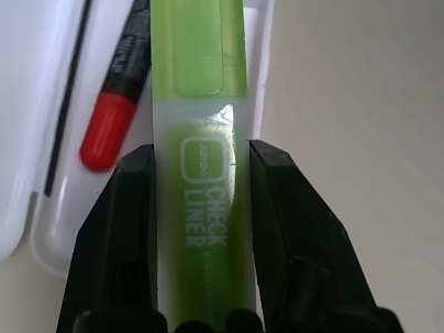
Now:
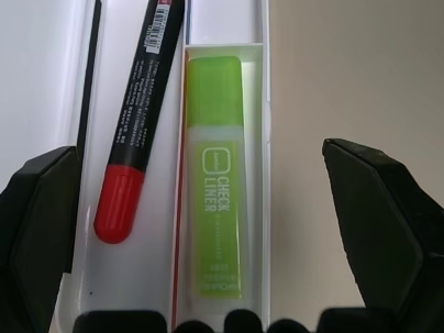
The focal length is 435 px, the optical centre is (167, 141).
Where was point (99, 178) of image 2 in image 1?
[90, 104]
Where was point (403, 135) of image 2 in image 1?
[397, 97]
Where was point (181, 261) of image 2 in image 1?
hidden
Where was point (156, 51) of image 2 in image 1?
out of view
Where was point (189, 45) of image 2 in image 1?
out of view
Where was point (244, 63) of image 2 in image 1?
[246, 8]
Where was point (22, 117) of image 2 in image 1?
[15, 31]
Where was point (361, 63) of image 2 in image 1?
[364, 21]
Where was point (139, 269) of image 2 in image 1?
hidden
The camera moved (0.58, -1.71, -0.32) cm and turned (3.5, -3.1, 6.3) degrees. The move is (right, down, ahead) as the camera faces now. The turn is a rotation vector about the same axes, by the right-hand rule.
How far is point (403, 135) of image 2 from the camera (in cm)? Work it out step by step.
Same point in image 1: (397, 97)
Lens distortion: small
Without the rotation = (397, 97) rotated by (-3.5, 3.1, -6.3) degrees = (421, 96)
Shift in y = 96 − 135 = -39 px
Pixels from centre = 96 − 141 = -45 px
Depth = (focal length × move down − pixels from centre × move ahead) ÷ shift = (435 × (-1.71) − (-45) × (-0.32)) ÷ (-39) = (-743.85 − 14.4) ÷ (-39) = -758.25 ÷ (-39) = 19.4 cm
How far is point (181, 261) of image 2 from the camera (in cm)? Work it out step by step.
Same point in image 1: hidden, so can't triangulate
Depth ≈ 18.2 cm
